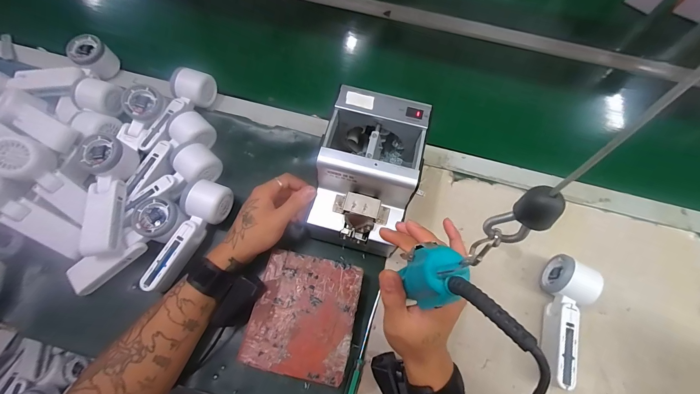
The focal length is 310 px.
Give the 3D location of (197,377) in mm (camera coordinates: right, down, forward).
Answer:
(-195, 231, 395)

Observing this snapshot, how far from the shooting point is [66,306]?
1.377 ft

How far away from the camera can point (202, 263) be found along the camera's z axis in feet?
1.253

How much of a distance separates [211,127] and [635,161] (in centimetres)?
170.8

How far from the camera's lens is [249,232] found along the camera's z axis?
39.2 cm

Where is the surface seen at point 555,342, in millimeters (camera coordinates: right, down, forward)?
(262, 184, 392)

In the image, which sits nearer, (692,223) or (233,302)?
(233,302)

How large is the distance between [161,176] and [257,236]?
190mm

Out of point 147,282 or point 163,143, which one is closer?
point 147,282

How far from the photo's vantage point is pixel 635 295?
0.455 meters

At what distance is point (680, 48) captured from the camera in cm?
74.6

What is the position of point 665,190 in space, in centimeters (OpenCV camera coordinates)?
(133.2, -2.9, 130.3)

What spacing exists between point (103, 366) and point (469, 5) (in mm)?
1212

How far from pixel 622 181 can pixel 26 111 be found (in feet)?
6.435

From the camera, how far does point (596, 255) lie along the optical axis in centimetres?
47.8

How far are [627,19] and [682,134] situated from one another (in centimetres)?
78.1

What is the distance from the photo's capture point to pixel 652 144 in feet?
4.272

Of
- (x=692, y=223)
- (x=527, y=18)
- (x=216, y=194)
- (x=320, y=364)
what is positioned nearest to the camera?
(x=320, y=364)

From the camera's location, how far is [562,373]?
0.376 meters

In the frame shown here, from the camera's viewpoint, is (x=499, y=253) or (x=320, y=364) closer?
(x=320, y=364)

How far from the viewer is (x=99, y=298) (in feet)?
1.452

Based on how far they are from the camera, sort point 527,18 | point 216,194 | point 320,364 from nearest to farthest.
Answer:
1. point 320,364
2. point 216,194
3. point 527,18

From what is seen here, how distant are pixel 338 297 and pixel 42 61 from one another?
693 mm
